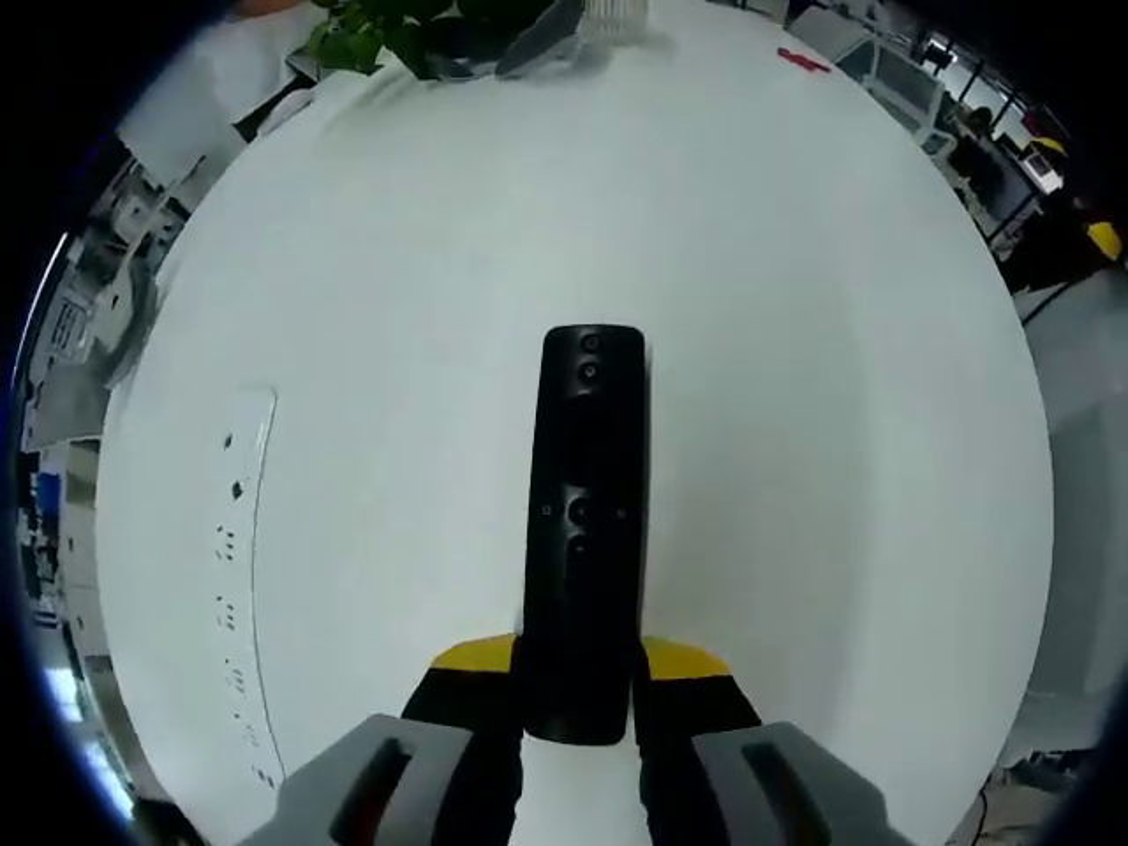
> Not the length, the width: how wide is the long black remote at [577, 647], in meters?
Around 0.036 m, I'd say.
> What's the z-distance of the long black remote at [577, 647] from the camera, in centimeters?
It's about 10.2 cm away.
